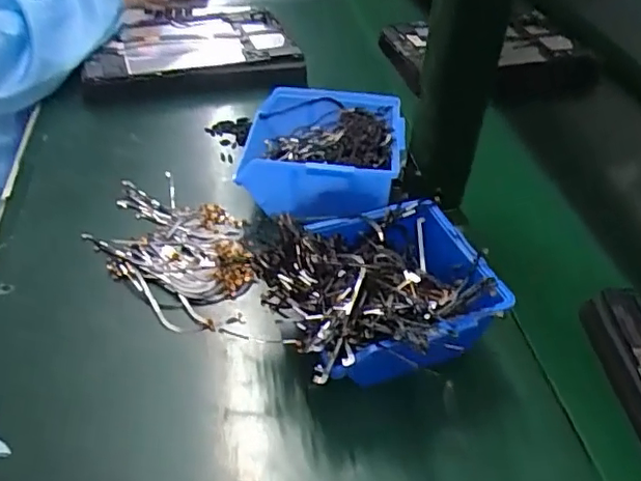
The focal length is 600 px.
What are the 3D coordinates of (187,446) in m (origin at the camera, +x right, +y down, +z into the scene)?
(-0.080, 0.124, 0.362)

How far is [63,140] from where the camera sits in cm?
59.1

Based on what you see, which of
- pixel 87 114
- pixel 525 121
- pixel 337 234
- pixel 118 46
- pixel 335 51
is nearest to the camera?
pixel 337 234

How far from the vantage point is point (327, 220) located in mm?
424

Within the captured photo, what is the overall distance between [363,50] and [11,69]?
61.7cm

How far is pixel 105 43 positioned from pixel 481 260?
1.657ft

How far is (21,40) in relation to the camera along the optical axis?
592 millimetres

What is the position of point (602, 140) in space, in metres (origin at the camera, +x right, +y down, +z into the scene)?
(0.393, -0.140, 0.838)

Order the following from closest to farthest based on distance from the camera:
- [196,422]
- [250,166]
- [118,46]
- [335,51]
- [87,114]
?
[196,422] < [250,166] < [87,114] < [118,46] < [335,51]

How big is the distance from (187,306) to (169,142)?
0.236m

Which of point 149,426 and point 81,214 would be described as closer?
point 149,426

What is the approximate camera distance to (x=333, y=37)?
107.3 centimetres

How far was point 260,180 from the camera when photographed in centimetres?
48.7

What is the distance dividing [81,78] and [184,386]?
0.401 m

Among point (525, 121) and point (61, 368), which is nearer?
point (61, 368)

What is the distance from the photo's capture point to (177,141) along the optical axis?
615 mm

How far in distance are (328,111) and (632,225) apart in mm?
636

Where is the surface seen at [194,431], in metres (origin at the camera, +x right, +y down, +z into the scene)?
(-0.077, 0.117, 0.368)

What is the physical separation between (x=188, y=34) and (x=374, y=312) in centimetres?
53.9

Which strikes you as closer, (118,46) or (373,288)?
(373,288)

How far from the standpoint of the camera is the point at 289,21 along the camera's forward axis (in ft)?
3.513

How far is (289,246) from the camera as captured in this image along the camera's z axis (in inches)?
15.90

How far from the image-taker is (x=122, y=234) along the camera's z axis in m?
0.492
